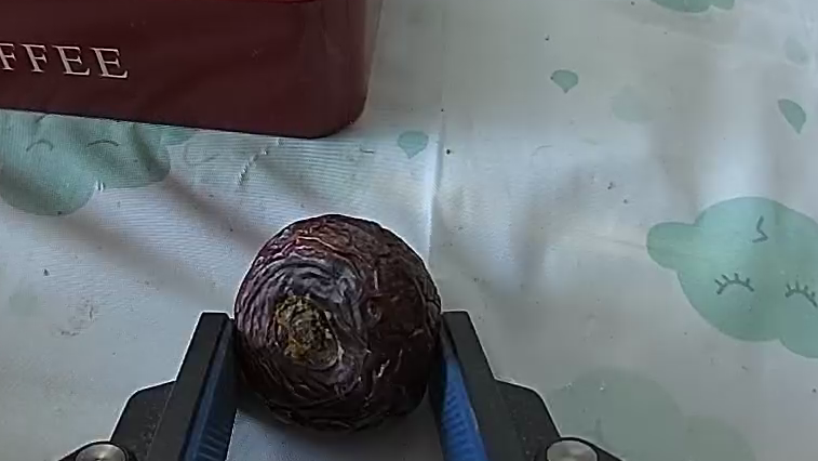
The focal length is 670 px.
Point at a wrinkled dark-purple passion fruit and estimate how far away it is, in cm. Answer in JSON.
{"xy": [335, 334], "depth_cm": 10.4}
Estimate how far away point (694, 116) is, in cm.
16.8
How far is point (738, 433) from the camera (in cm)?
11.2
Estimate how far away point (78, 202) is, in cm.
15.2
